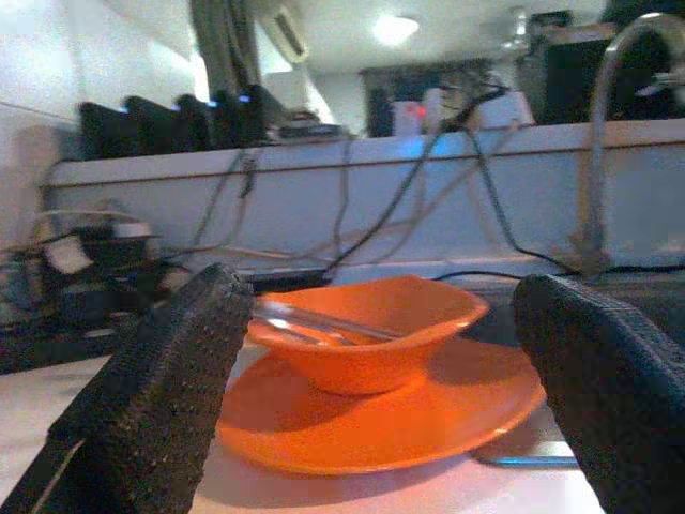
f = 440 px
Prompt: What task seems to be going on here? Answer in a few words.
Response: Handling orange dishes

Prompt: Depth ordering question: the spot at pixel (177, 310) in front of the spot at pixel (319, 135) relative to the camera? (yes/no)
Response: yes

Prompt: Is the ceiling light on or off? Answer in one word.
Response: On

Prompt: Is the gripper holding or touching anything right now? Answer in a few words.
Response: No, it looks empty

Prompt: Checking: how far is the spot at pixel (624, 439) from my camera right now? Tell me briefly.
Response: It's about 6.6 cm away.

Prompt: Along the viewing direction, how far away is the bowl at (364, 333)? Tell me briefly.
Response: Its depth is about 37.9 cm.

